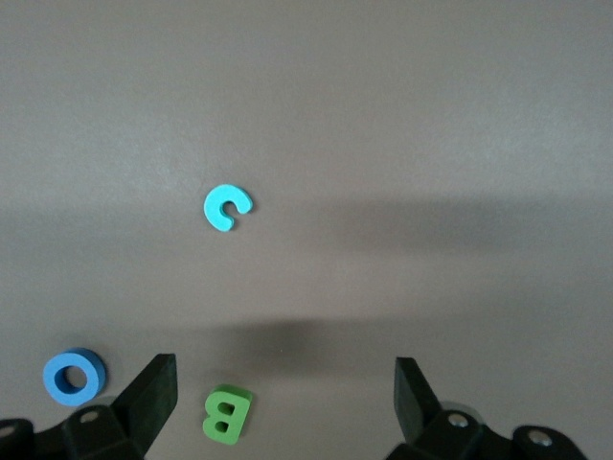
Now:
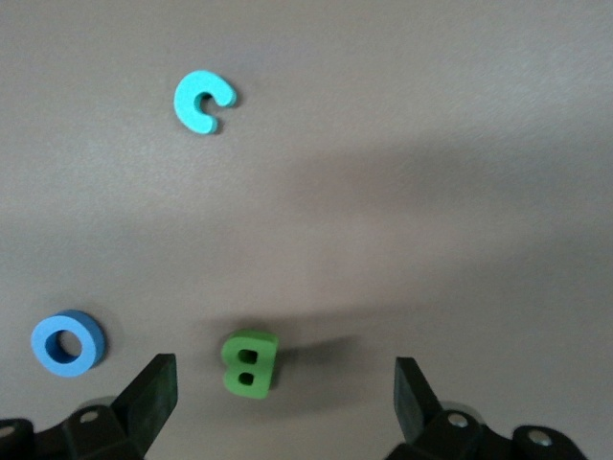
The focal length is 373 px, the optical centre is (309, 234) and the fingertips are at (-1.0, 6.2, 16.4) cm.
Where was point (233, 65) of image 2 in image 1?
[253, 182]
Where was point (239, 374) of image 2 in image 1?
[216, 422]
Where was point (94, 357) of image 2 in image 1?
[96, 390]
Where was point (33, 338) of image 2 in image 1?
[44, 371]
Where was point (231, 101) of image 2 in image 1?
[248, 208]
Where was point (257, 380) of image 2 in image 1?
[230, 429]
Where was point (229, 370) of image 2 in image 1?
[209, 418]
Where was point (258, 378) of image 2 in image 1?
[231, 427]
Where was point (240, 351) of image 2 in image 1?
[221, 403]
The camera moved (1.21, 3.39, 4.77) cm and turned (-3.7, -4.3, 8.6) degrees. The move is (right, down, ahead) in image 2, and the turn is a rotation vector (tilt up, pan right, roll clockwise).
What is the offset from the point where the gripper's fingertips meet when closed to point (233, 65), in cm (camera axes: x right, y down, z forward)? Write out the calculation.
Same point in image 1: (253, 182)
Lens distortion: small
Without the rotation = (253, 182) rotated by (3.7, 4.3, -8.6) degrees = (272, 165)
Parallax in y = 165 - 65 = 100 px
Pixels from centre = 165 - 234 = -69 px
Depth = (focal length × move down - pixels from centre × move ahead) / parallax = (373 × 3.39 - (-69) × 4.77) / 100 = (1264.47 - (-329.13)) / 100 = 1593.6 / 100 = 15.9 cm
Right of the camera = (x - centre x) × depth / focal length = (233 - 309) × 15.9 / 373 = -3.2 cm
Down from the camera = (y - centre y) × depth / focal length = (65 - 234) × 15.9 / 373 = -7.2 cm
From the fingertips = (right, down, depth) - fingertips = (-3.2, -7.2, 15.9) - (-1.0, 6.2, 16.4) = (-2.2, -13.4, -0.5) cm
Would closing now pinch that exact spot? no
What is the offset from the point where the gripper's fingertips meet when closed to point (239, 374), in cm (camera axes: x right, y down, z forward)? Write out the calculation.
Same point in image 1: (216, 422)
Lens distortion: small
Without the rotation = (216, 422) rotated by (3.7, 4.3, -8.6) degrees = (273, 400)
Parallax in x = 273 - 239 = 34 px
Pixels from centre = 273 - 309 = -36 px
Depth = (focal length × move right - pixels from centre × move ahead) / parallax = (373 × 1.21 - (-36) × 4.77) / 34 = (451.33 - (-171.72)) / 34 = 623.05 / 34 = 18.3 cm
Right of the camera = (x - centre x) × depth / focal length = (239 - 309) × 18.3 / 373 = -3.4 cm
Down from the camera = (y - centre y) × depth / focal length = (374 - 234) × 18.3 / 373 = 6.9 cm
From the fingertips = (right, down, depth) - fingertips = (-3.4, 6.9, 18.3) - (-1.0, 6.2, 16.4) = (-2.4, 0.7, 1.9) cm
Would closing now pinch that exact spot? no
